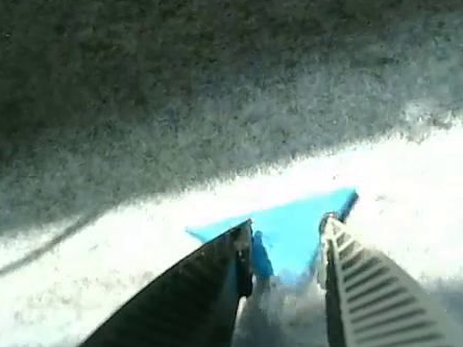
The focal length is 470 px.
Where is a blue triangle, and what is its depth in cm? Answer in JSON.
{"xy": [285, 245], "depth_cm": 12.8}
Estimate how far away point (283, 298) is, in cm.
12.9
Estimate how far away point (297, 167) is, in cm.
13.7
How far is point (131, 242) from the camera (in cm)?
13.9
